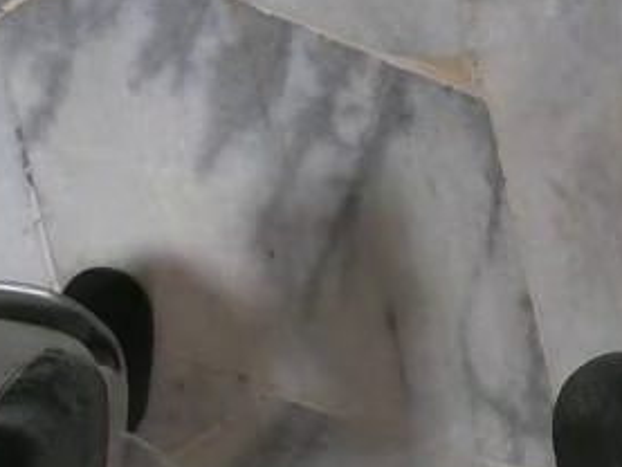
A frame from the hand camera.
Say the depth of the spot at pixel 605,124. 26.2 inches
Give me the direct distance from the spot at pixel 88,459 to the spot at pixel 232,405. 21.4 inches
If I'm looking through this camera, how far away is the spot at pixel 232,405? 24.6 inches
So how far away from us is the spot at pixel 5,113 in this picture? 24.6 inches
